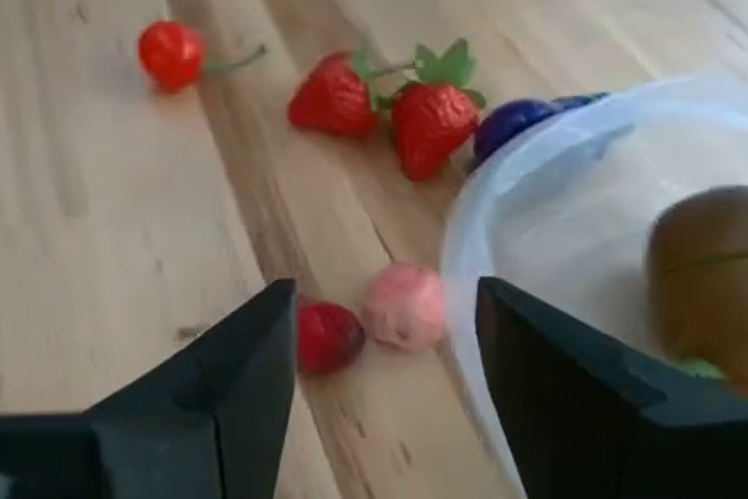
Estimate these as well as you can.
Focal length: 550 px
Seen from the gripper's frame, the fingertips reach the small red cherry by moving 15 mm to the left, 31 mm down and 39 mm forward.
